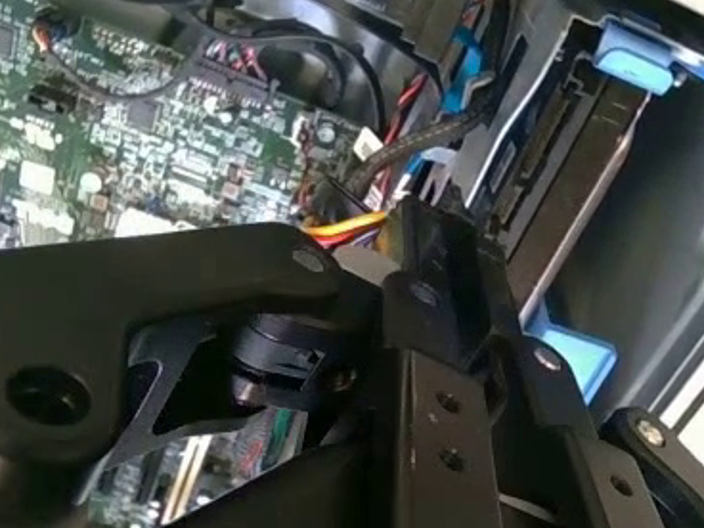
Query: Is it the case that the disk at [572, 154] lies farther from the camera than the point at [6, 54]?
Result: No
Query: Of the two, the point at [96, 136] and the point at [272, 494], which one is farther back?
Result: The point at [96, 136]
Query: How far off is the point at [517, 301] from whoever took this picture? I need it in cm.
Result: 19.8 cm
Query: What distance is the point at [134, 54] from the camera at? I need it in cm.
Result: 30.8 cm
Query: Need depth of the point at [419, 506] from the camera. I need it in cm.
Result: 7.6 cm
